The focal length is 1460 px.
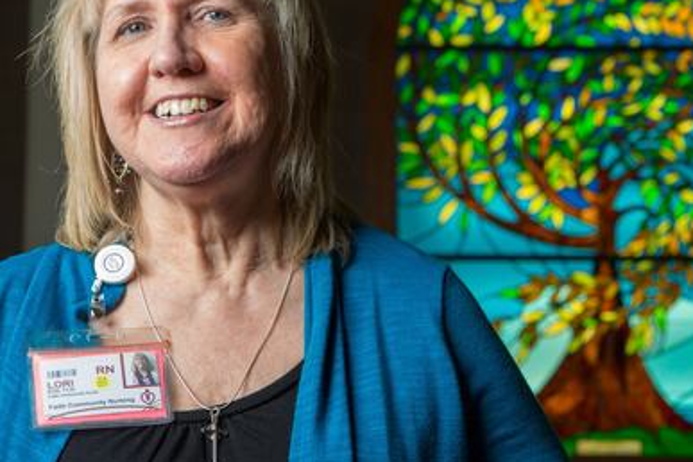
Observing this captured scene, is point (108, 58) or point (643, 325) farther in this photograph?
point (643, 325)

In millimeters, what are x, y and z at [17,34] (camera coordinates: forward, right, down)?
(5293, -1182, -705)

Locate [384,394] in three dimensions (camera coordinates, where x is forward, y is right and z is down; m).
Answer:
(1.41, 0.04, 0.16)

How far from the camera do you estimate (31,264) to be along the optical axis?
1.50 m

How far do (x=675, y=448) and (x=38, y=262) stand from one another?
393 centimetres

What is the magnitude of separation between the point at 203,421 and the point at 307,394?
100mm

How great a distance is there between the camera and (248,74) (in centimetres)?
145

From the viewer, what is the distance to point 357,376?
4.66 feet

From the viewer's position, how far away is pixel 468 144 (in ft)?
17.3

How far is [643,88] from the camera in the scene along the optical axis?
5307mm

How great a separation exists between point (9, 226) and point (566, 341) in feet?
6.56

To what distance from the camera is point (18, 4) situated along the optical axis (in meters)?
5.31

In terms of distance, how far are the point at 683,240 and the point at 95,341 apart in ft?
13.4

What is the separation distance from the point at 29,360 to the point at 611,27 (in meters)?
4.25

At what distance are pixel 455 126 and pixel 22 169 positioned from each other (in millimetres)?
1553

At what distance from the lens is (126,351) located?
1430 millimetres

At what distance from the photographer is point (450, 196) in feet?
17.3

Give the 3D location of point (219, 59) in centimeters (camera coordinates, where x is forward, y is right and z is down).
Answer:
(144, -12, -17)

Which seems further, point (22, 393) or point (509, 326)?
point (509, 326)

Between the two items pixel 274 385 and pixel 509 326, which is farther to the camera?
pixel 509 326

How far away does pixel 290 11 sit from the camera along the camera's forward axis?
149 cm
